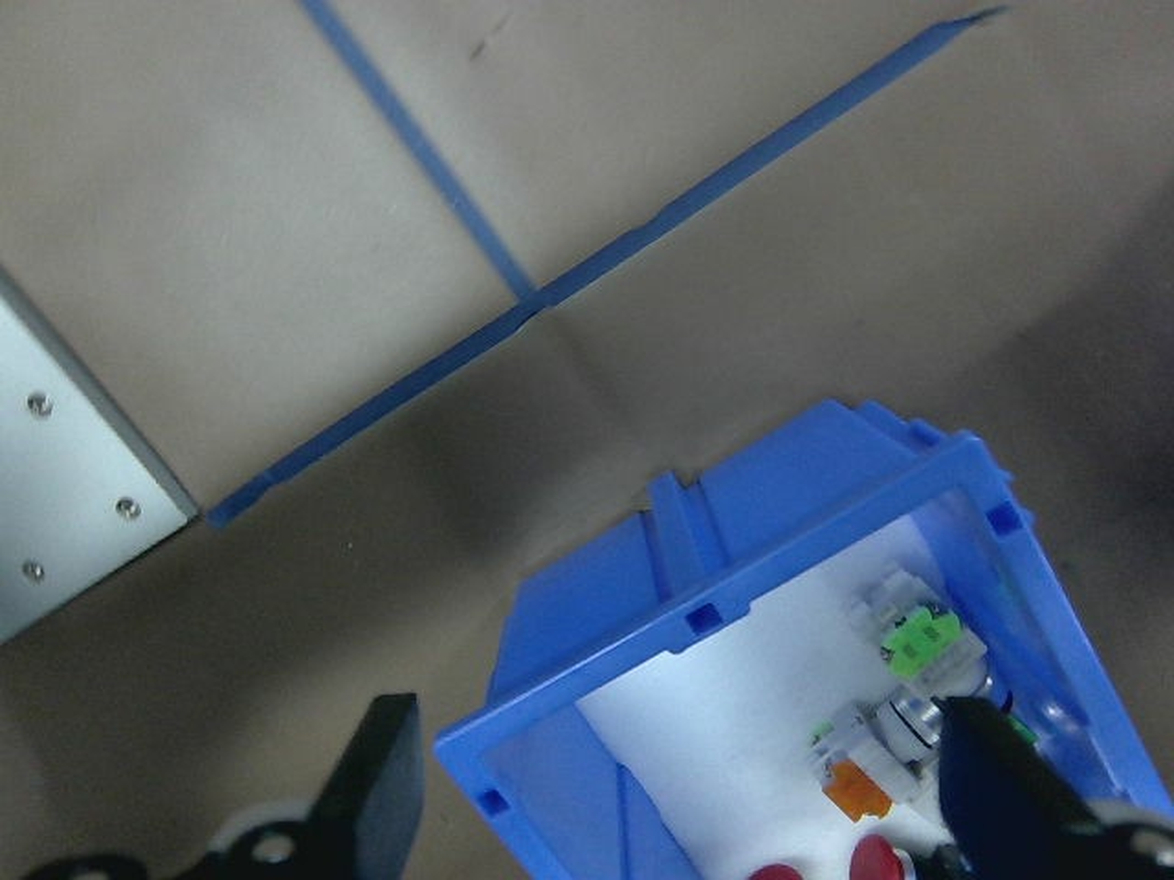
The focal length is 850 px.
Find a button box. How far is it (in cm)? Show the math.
Location: (734, 605)
Edge pixels: (482, 708), (1066, 597)
Apparent size = sqrt((1066 - 482)^2 + (708 - 597)^2) = 594 px
Real size ≈ 19.0 cm
Depth = focal length * real size / apparent size = 850 * 19.0 / 594 = 27.2 cm
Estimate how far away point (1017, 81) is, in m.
0.357
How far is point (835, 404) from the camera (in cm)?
38.0
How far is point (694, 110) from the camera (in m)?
0.360
